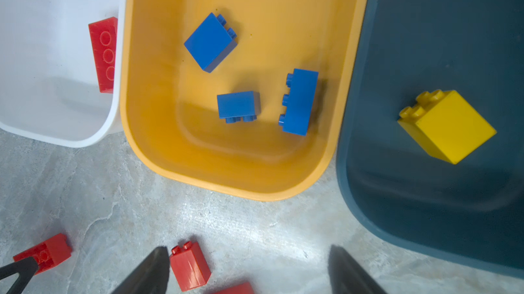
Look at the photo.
(1) Which piece, left or right, would the small blue plastic brick at pixel <210, 44> land in if the picture were sliced top to bottom at a point between the yellow brick at pixel <443, 123> and the small blue plastic brick at pixel <210, 44>?
Solution: left
(2) If I drag the small blue plastic brick at pixel <210, 44> straight away from the yellow brick at pixel <443, 123>, which way does it move in the image, left or right?
Solution: left
